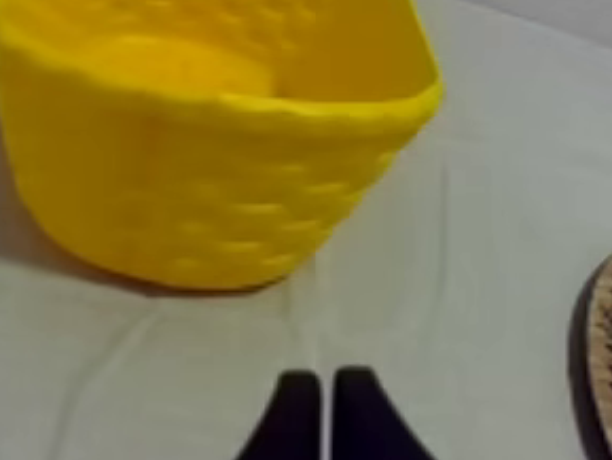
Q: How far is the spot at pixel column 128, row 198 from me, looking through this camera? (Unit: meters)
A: Roughly 0.318 meters from the viewpoint.
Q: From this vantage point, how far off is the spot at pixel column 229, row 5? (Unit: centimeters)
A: Approximately 48.9 centimeters.
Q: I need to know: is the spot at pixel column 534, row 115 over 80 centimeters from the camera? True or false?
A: False
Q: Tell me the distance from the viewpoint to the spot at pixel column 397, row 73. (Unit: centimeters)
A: Around 37.4 centimeters.
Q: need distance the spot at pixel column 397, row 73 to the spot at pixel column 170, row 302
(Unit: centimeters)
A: Somewhere around 14.7 centimeters.
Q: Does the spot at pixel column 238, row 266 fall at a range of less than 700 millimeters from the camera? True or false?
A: True
